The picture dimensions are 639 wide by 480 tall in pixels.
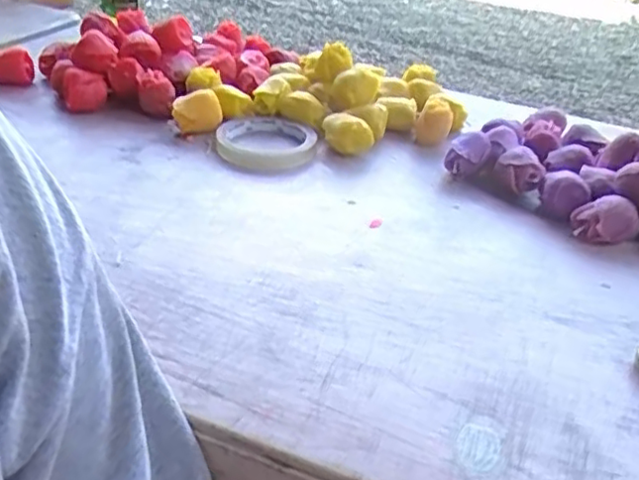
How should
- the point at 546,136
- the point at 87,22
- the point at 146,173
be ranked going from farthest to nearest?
the point at 87,22, the point at 546,136, the point at 146,173

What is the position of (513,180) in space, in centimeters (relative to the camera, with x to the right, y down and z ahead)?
(16.4, -5.0, 55.7)

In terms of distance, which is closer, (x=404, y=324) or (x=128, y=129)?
(x=404, y=324)

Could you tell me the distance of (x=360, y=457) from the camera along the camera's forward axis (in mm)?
325

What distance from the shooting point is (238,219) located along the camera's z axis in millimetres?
491

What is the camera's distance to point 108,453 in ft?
0.955

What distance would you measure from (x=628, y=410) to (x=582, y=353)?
4.5 centimetres

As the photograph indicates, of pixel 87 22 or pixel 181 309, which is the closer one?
pixel 181 309

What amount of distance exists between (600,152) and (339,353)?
33.8cm

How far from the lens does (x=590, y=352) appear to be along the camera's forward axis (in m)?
0.399

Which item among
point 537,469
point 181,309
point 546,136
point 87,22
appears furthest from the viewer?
point 87,22

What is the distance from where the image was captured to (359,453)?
32.7cm

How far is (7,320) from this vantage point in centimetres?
21.6

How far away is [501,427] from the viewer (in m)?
0.343

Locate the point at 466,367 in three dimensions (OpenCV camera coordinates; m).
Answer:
(0.085, 0.074, 0.381)

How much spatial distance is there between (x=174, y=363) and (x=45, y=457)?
0.118m

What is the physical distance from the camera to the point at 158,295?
0.408 meters

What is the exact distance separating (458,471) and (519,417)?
52mm

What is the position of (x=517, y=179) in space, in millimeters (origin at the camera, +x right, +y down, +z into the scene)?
(169, -52, 561)

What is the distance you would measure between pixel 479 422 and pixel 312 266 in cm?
15.7

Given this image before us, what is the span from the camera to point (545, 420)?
351mm

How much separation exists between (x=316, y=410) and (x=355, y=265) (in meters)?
0.131

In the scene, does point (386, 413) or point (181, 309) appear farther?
point (181, 309)
